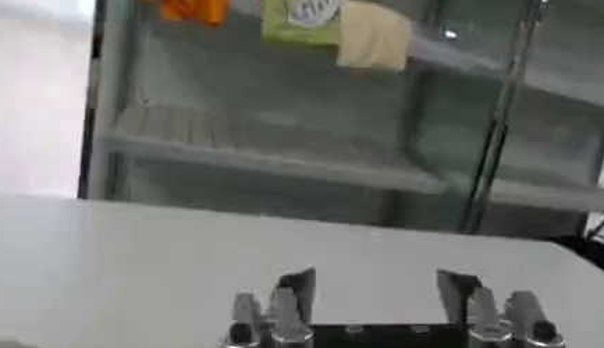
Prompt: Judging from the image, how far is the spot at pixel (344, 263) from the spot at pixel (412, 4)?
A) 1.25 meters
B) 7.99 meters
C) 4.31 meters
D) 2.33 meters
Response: A

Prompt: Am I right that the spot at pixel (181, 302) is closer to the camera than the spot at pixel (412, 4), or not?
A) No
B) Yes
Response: B

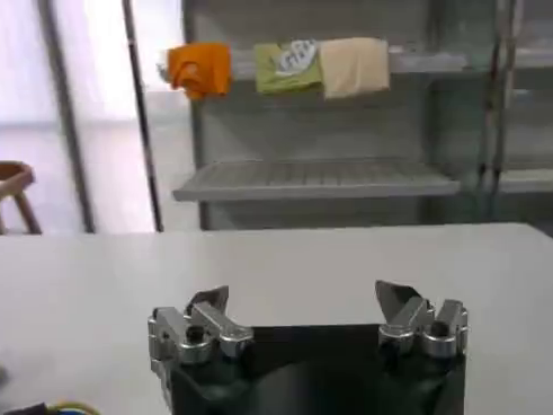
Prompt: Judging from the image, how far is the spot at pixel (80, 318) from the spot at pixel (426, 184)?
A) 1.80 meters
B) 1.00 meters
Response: B

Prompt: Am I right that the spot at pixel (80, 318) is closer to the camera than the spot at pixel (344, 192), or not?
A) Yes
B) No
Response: A

